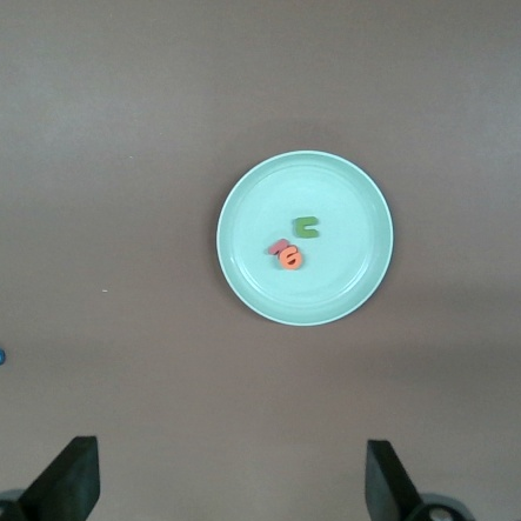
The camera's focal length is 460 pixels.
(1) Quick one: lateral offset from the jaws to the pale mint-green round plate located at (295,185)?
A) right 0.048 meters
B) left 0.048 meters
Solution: A)
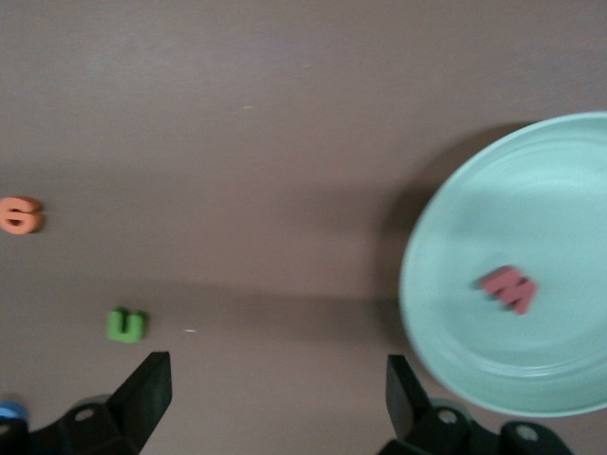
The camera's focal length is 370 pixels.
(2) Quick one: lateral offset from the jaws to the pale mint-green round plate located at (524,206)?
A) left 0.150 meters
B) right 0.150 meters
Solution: B)
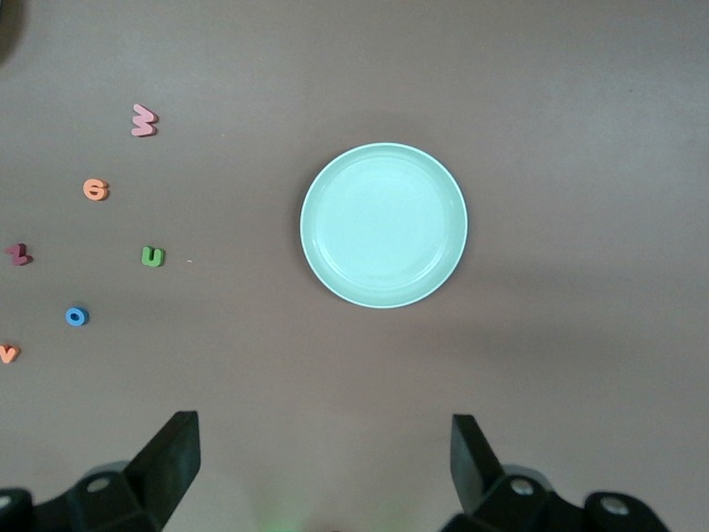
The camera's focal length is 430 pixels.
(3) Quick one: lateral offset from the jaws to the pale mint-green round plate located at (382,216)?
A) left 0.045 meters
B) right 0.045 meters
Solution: B)
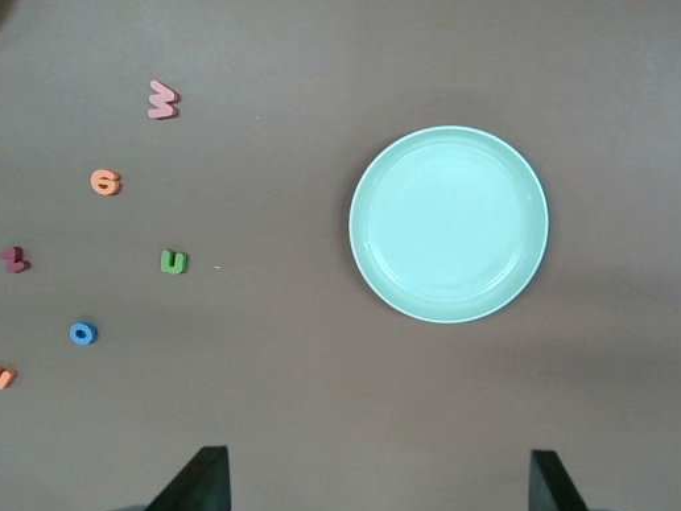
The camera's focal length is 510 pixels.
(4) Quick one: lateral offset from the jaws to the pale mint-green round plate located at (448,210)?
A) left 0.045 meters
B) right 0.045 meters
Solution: B)
